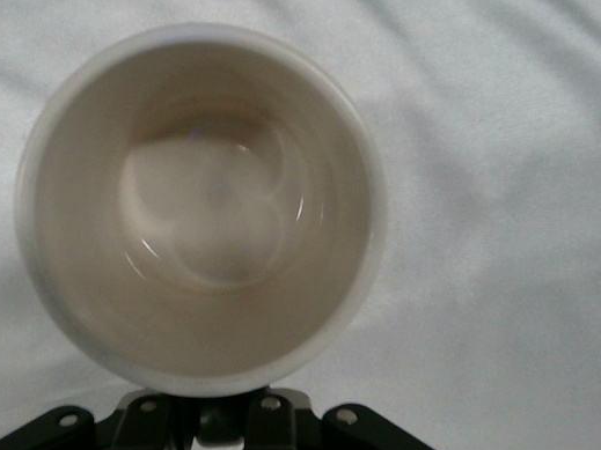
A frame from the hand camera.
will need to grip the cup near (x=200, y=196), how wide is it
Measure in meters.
0.104 m
